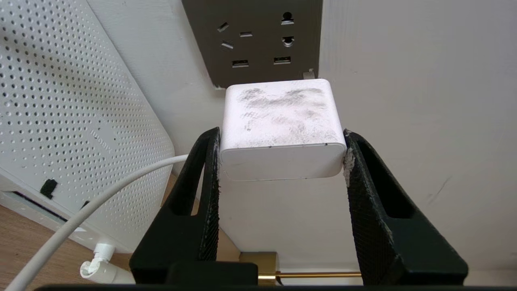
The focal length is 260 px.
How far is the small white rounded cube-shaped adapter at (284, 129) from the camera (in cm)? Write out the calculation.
Real size ≈ 5.6 cm
Edges: (222, 133), (341, 127)
Apparent size = √((341 − 222)² + (133 − 127)²) = 119 px
Depth = focal length × real size / apparent size = 260 × 5.6 / 119 = 12.2 cm
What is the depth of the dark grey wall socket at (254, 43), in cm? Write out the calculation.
Real size ≈ 7.9 cm
Edges: (197, 43), (319, 43)
Apparent size = 319 − 197 = 122 px
Depth = focal length × real size / apparent size = 260 × 7.9 / 122 = 16.8 cm
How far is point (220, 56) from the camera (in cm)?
17.9
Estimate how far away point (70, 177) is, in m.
0.157
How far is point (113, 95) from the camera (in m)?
0.200
